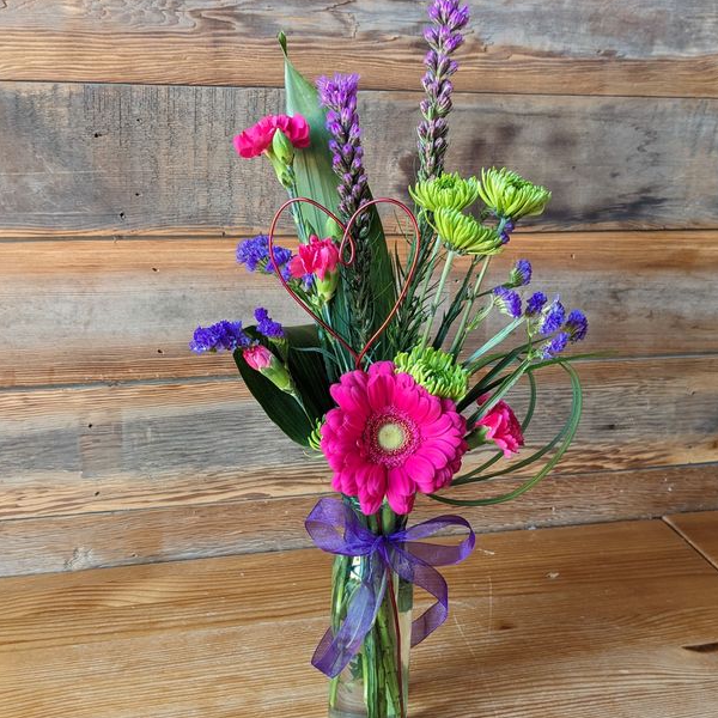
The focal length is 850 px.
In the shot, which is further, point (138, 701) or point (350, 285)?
point (138, 701)

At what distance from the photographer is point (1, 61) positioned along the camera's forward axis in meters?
0.83

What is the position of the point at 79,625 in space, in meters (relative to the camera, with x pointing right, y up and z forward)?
(-0.29, -0.28, 0.89)

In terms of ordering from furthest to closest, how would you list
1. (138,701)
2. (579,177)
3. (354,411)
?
(579,177) > (138,701) > (354,411)

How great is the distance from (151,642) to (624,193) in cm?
73

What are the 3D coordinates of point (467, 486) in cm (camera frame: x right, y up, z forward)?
(14, -16, 106)

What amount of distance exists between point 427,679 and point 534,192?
0.48 m

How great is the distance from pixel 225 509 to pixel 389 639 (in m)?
0.37

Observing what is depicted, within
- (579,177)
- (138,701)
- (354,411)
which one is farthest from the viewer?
(579,177)

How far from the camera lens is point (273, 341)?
622mm

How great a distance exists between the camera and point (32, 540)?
0.97 metres

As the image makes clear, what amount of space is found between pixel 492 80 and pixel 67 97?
1.46 ft

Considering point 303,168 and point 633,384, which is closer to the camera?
point 303,168

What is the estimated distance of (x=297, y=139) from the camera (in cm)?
61

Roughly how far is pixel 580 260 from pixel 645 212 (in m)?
0.10

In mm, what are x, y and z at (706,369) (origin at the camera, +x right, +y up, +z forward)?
(455, -13, 1100)

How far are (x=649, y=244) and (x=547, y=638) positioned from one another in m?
0.49

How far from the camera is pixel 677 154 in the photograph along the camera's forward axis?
1.01 m

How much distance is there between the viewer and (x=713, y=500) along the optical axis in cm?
116

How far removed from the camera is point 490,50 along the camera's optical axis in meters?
0.93

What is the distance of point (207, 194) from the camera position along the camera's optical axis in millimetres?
909

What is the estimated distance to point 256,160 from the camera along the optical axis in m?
0.91

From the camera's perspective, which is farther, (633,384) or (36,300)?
(633,384)
